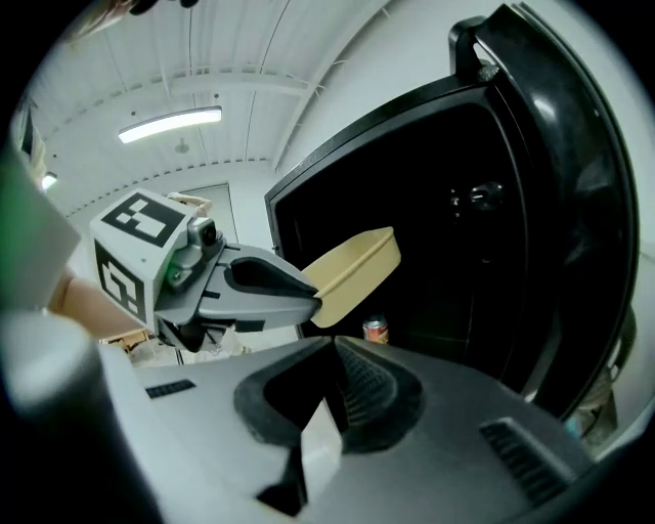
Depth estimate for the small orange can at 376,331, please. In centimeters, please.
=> About 34.2 centimeters
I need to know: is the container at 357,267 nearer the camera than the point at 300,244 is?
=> Yes
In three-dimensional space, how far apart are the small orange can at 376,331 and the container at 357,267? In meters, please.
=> About 0.252 meters
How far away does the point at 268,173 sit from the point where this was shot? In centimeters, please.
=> About 276.5 centimeters
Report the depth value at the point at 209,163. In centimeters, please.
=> About 215.6 centimeters
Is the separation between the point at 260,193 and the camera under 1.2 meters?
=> No
